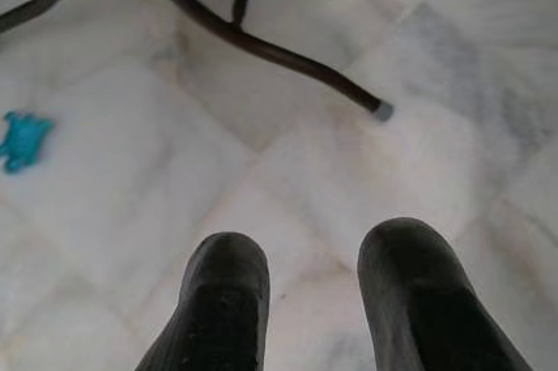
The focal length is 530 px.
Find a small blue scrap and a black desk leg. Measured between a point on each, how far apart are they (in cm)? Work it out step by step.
Small blue scrap: at (22, 139), depth ≈ 77.2 cm
Black desk leg: at (237, 29), depth ≈ 62.3 cm
Offset in the image plane ≈ 34.2 cm
Depth offset = 77.2 - 62.3 = 14.9 cm
Distance = √(offset in the image plane² + depth offset²) = √(34.2² + 14.9²) = 37.3 cm
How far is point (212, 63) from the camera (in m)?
0.793
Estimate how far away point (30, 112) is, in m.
0.807
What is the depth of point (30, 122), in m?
0.780
